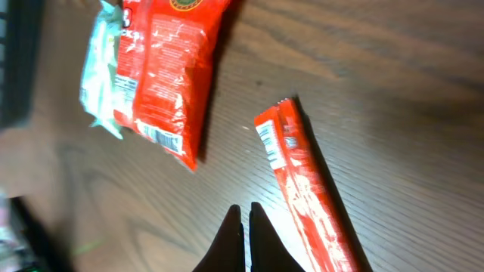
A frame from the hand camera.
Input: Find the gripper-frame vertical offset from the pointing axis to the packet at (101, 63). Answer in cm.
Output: It's 3.6 centimetres up in the gripper's frame.
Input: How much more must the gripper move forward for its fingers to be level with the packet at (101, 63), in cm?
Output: About 17.6 centimetres, forward only.
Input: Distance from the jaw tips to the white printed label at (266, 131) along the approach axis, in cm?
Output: Roughly 8.3 centimetres ahead of the tips.
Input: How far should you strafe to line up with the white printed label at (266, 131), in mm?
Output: 18 millimetres to the right, more or less.
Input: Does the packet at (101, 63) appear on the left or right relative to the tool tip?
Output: Confirmed: left.
